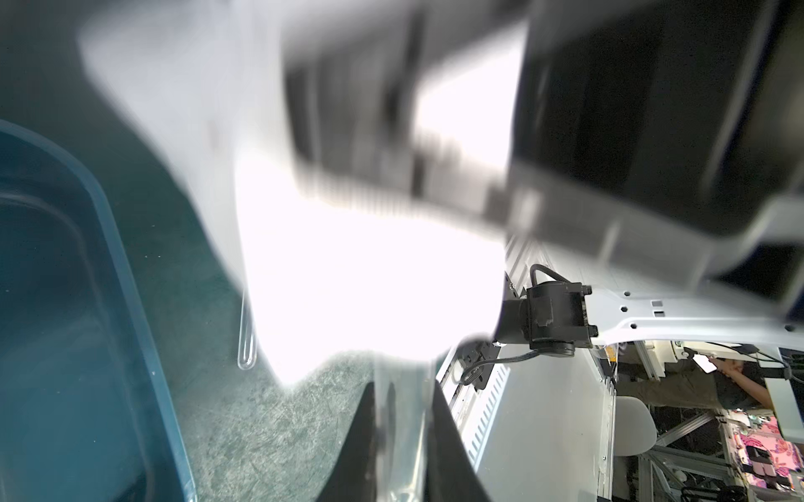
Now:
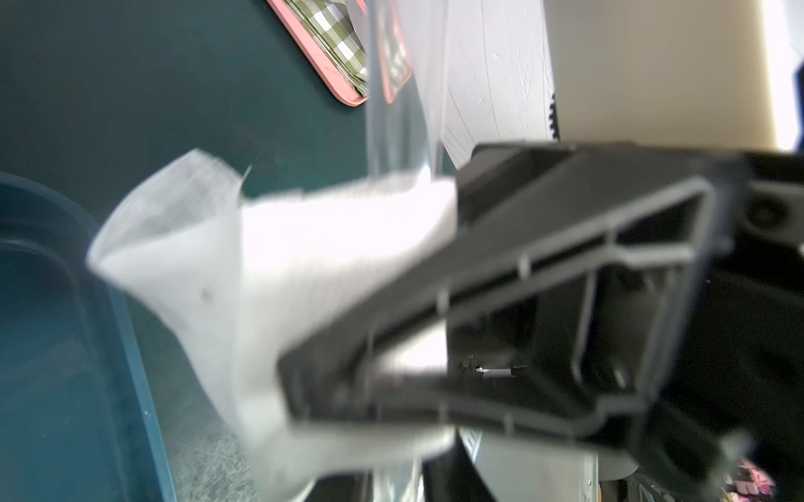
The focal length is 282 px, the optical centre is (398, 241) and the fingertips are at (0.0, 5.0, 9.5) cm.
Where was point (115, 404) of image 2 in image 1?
[127, 366]
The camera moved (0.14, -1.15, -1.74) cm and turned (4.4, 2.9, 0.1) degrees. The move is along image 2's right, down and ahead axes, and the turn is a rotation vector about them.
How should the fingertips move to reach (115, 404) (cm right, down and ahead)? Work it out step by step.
Match in image 1: (127, 366)
Lens distortion: small
Without the rotation = (127, 366) rotated by (-4.4, -2.9, -0.1) degrees = (87, 401)
Disparity in x = 87 - 115 = -28 px
Pixels from centre = 87 - 398 = -311 px
Depth = (focal length * move right - pixels from centre * move ahead) / disparity = (282 * 0.14 - (-311) * (-1.74)) / (-28) = (39.48 - 541.14) / (-28) = -501.66 / (-28) = 17.9 cm
Right of the camera ≈ -18.0 cm
Down from the camera ≈ 9.7 cm
Offset = (right, down, depth) - fingertips = (-18.0, 9.7, 17.9) - (0.0, 5.0, 9.5) = (-18.0, 4.7, 8.4) cm
Is that point where the fingertips would close? no
